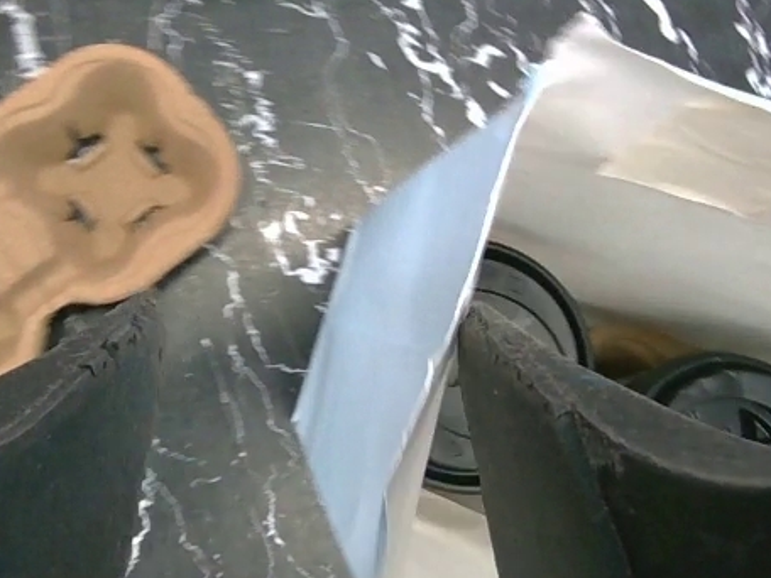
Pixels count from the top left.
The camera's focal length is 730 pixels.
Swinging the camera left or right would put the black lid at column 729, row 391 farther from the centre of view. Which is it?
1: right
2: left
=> 2
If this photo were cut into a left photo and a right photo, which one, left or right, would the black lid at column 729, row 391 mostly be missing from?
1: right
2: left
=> 2
